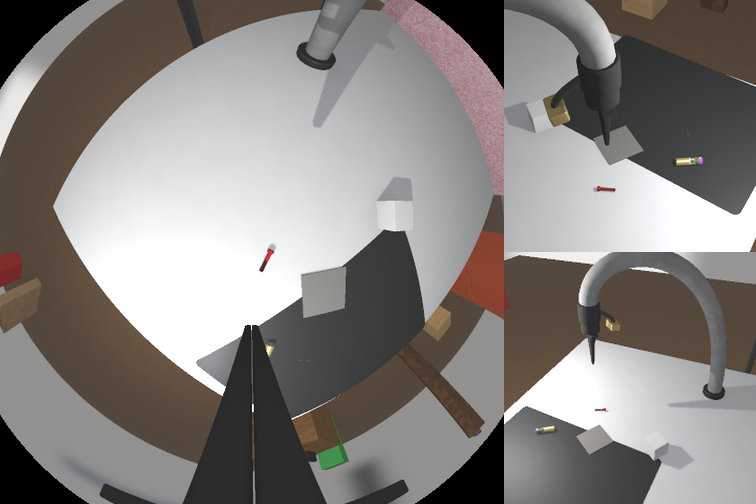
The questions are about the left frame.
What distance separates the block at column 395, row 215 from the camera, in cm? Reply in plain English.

Roughly 27 cm from the viewpoint.

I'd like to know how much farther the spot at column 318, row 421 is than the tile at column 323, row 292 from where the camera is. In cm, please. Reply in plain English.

About 84 cm further away.

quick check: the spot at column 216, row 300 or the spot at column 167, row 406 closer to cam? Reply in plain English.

The spot at column 216, row 300 is closest.

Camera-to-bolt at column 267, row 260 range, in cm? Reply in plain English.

It's about 33 cm away.

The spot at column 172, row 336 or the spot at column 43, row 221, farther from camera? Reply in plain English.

It's the spot at column 43, row 221.

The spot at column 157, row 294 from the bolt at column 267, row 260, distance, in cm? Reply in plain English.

Just about 23 cm.

